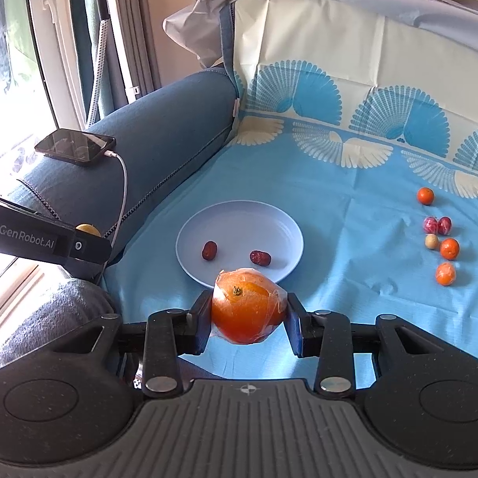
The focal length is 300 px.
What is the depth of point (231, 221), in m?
0.513
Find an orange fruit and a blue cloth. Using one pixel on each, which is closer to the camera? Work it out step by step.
Orange fruit: pixel (248, 304), depth ≈ 11.7 cm
Blue cloth: pixel (366, 263), depth ≈ 43.9 cm
Depths: 11.7 < 43.9
Closer to the camera: orange fruit
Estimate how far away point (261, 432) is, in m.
0.044
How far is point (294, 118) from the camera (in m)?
0.755
